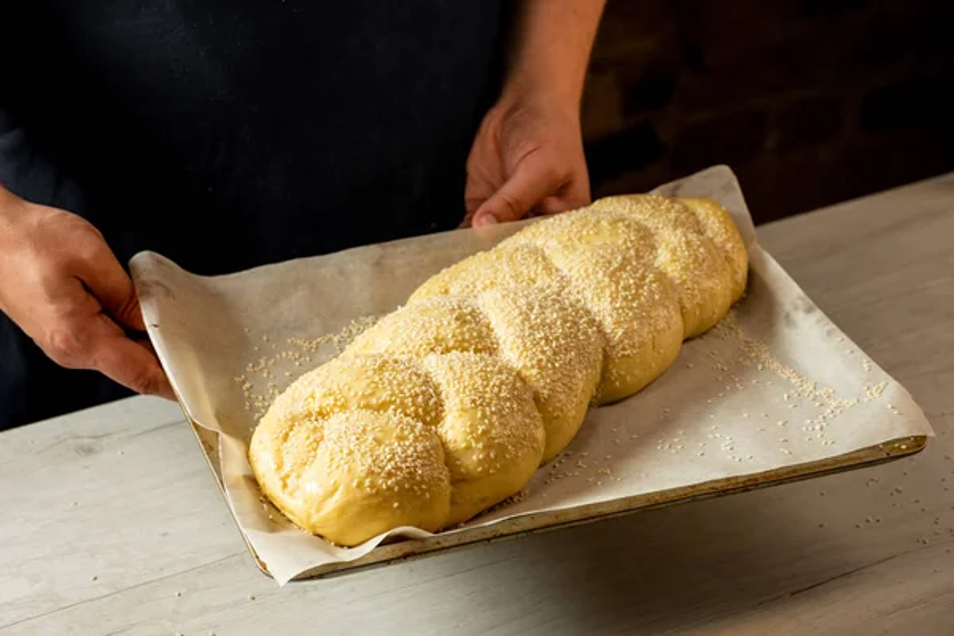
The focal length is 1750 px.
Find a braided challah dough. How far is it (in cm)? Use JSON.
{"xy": [498, 368], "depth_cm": 112.6}
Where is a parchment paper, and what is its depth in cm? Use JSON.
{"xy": [616, 447], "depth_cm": 115.0}
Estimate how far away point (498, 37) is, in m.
1.471
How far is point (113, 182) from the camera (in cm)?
134.8
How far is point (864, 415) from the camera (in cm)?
113.7
